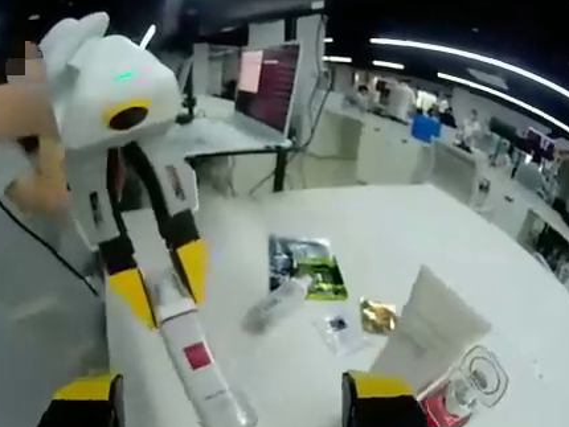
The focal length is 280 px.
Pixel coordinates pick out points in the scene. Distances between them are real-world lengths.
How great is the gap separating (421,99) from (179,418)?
17.511ft

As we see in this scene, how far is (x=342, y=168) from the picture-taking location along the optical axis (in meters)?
3.47

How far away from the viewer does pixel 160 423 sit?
0.19 meters

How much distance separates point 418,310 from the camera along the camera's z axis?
160mm

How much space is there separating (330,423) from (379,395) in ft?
0.66

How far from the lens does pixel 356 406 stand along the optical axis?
7.7 cm

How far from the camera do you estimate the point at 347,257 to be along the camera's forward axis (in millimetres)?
500

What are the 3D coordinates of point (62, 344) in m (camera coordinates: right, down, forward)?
(-0.263, 0.152, 0.231)

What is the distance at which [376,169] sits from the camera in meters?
2.82

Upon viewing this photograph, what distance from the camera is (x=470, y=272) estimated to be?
523mm

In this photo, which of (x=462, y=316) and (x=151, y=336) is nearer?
(x=462, y=316)

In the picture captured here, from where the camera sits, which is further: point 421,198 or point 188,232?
point 421,198

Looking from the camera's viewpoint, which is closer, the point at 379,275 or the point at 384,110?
the point at 379,275

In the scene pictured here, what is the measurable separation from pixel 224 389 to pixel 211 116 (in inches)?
33.72

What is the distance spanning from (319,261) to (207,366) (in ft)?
1.14

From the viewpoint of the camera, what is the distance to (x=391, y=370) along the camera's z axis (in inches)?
6.78

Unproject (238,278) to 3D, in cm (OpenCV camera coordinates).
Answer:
(-6.7, 9.6, 40.4)

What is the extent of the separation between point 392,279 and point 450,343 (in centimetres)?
33.5

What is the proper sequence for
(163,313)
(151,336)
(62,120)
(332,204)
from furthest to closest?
(332,204), (151,336), (163,313), (62,120)

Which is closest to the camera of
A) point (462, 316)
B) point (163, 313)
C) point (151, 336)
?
point (462, 316)

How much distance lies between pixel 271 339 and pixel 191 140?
49.4 cm

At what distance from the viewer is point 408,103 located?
143.64 inches

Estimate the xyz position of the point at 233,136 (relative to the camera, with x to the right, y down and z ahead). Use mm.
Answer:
(-119, -191, 666)
